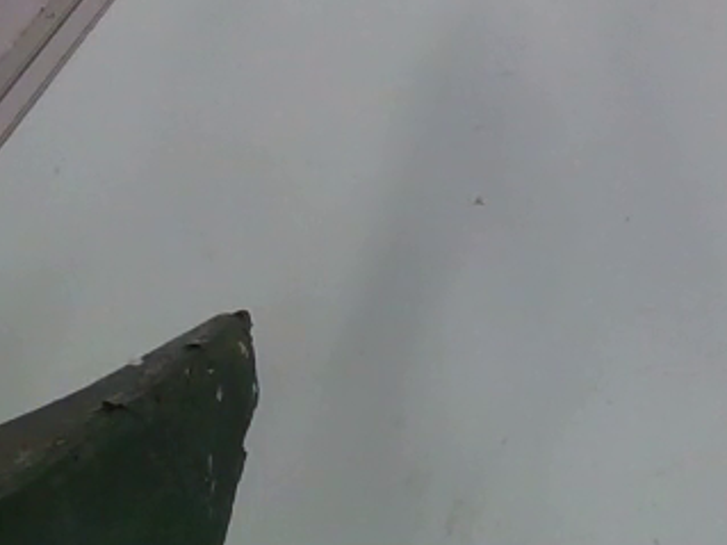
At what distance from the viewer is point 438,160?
0.948 feet

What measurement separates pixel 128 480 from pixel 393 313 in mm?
156

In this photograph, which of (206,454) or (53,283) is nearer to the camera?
(206,454)

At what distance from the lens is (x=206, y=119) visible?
30.9 cm

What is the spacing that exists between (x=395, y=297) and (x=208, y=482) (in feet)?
0.442

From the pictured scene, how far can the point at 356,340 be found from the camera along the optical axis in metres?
0.263

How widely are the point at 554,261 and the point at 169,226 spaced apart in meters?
0.109

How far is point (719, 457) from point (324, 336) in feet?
0.346

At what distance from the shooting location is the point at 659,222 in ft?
0.877

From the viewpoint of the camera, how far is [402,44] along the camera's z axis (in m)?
0.315

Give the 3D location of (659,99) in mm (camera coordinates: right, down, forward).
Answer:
(91, -53, 290)

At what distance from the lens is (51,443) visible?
104 mm

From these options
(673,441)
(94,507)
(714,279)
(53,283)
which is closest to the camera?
(94,507)

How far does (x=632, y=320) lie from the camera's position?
0.831 feet

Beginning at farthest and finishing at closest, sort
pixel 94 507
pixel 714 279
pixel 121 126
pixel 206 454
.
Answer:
pixel 121 126
pixel 714 279
pixel 206 454
pixel 94 507

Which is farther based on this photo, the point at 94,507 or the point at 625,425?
the point at 625,425

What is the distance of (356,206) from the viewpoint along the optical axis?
285 millimetres

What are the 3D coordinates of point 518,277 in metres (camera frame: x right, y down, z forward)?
(0.043, 0.001, 0.265)

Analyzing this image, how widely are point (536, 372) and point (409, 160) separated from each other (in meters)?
0.077

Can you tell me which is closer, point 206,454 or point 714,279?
point 206,454

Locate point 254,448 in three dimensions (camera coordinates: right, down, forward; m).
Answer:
(-0.025, 0.043, 0.252)

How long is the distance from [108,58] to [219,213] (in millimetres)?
76

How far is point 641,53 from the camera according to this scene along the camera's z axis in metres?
0.300
